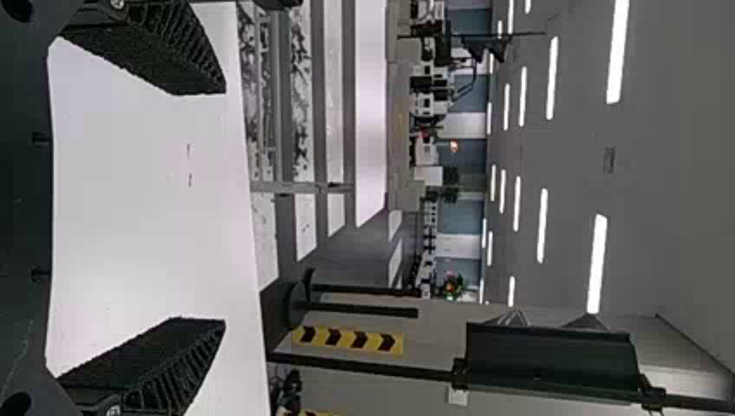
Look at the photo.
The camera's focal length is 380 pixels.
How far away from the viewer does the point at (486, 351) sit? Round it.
1.7m
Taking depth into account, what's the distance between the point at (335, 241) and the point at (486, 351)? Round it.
2.2m
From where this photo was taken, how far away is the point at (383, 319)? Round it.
2.9m
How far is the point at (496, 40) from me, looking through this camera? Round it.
6.2m
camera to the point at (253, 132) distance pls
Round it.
2.1m
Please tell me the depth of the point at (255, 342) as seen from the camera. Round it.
0.6m
